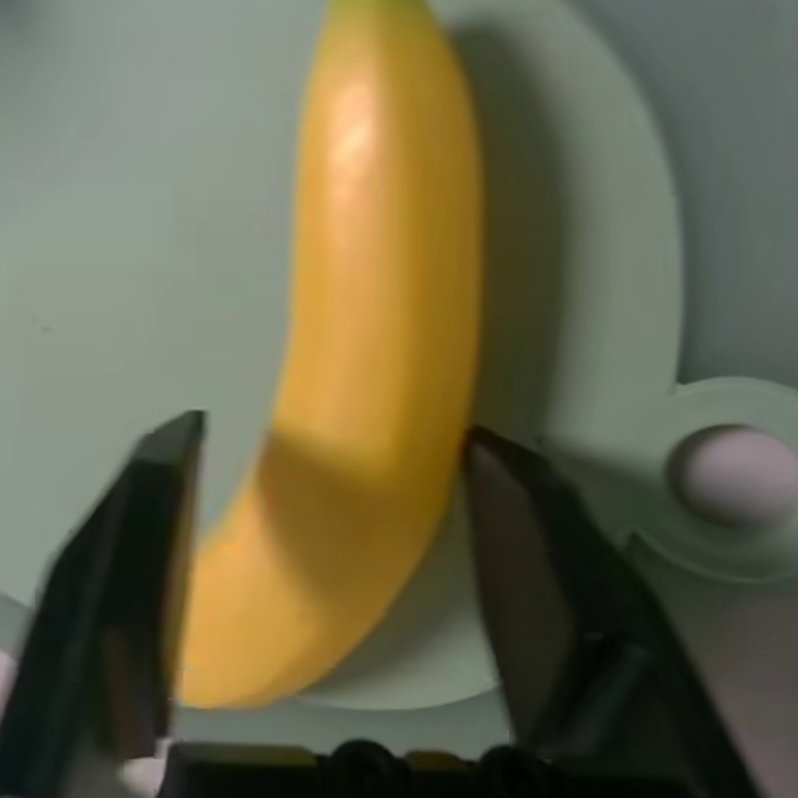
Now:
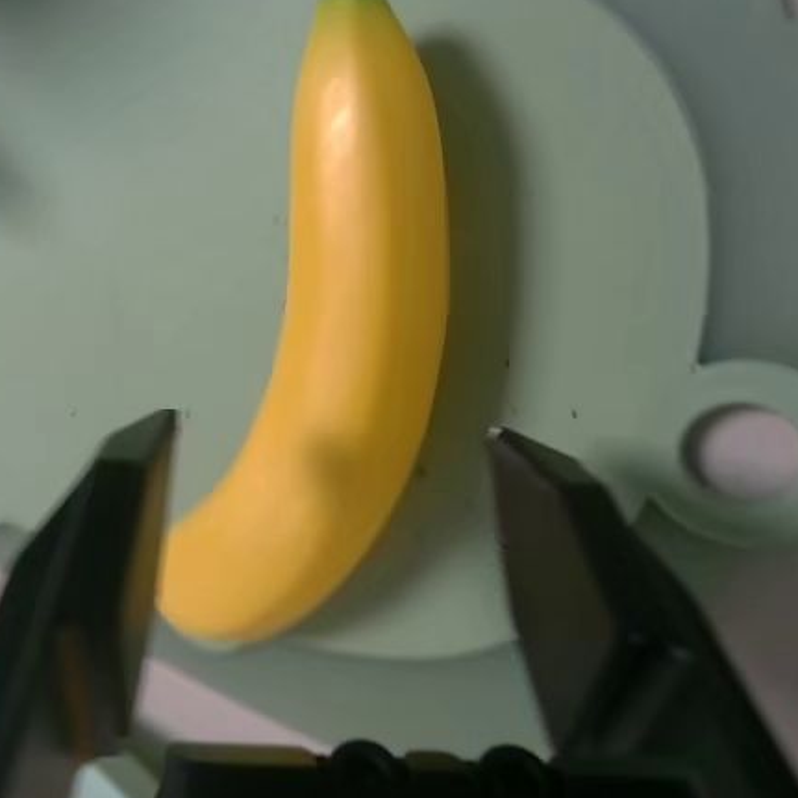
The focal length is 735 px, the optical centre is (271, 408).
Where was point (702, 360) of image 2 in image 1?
[682, 380]
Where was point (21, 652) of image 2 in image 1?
on the gripper
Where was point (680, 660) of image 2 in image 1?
on the gripper
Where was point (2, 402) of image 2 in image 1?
out of view
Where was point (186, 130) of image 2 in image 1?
[107, 149]
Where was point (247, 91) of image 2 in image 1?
[168, 103]
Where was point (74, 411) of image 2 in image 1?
[18, 455]
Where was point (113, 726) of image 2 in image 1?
on the gripper
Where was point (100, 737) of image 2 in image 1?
on the gripper
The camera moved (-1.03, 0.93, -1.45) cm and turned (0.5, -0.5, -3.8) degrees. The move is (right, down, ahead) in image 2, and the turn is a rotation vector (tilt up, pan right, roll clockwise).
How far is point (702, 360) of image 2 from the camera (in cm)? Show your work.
In image 1: (682, 380)
Lens distortion: small
Without the rotation = (682, 380) rotated by (-0.5, 0.5, 3.8) degrees = (691, 414)
Parallax in y = 414 - 360 = 54 px
Pixels from centre = 414 - 408 = 6 px
Depth = (focal length * move down - pixels from centre * move ahead) / parallax = (735 * 0.93 - 6 * (-1.45)) / 54 = (683.55 - (-8.7)) / 54 = 692.25 / 54 = 12.8 cm
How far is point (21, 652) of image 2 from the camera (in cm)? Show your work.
In image 1: it moves with the camera, so can't triangulate
Estimated depth: about 7.5 cm
